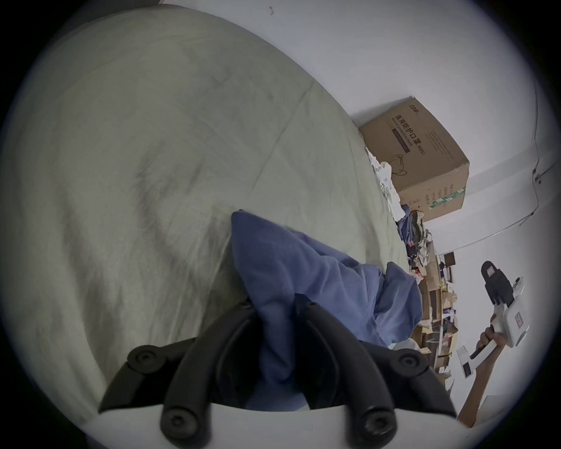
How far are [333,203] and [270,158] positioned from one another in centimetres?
12.1

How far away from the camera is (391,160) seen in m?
0.723

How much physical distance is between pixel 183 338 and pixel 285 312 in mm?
64

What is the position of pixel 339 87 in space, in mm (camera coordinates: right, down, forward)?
(351, -812, 716)

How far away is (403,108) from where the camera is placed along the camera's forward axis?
2.253 feet

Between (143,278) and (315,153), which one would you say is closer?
(143,278)

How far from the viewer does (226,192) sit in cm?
12.3

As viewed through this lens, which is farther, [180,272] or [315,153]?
[315,153]

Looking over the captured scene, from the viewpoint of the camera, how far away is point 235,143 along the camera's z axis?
143 mm

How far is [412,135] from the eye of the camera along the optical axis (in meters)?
0.635

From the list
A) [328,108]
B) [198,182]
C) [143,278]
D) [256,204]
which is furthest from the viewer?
[328,108]

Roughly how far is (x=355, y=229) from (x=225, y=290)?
0.789 ft

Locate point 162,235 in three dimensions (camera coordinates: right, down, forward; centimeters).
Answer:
(-7.0, 0.6, 8.2)

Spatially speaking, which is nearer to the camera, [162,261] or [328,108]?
[162,261]

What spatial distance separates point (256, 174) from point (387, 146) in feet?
3.191

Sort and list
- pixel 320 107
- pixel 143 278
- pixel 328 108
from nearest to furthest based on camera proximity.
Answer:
pixel 143 278
pixel 320 107
pixel 328 108

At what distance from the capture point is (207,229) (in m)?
0.104

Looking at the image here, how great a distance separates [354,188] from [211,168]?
311 mm

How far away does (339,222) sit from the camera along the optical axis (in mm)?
234

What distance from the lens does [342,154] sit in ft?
1.177

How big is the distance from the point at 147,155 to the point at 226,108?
10.7cm

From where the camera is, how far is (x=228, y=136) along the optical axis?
0.455ft

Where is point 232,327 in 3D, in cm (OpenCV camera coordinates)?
(-2.3, 4.9, 6.7)
